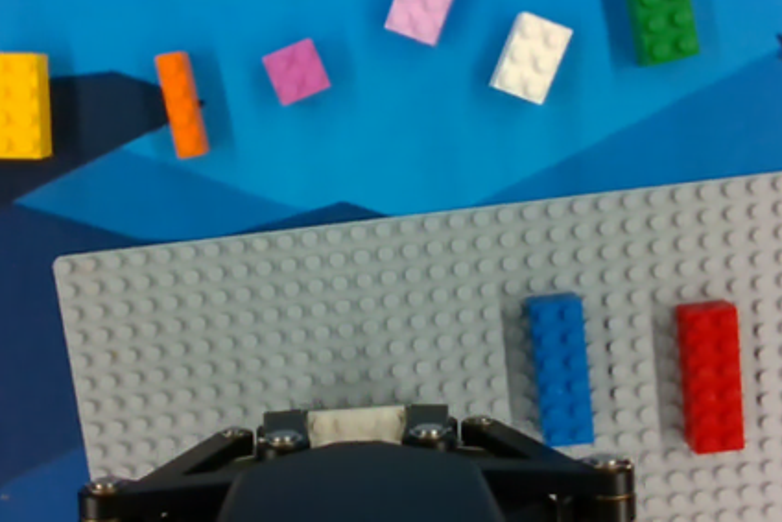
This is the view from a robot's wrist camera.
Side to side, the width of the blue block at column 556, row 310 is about 16mm.
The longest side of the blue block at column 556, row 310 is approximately 49mm.
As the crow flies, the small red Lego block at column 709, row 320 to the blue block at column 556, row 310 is 49mm.
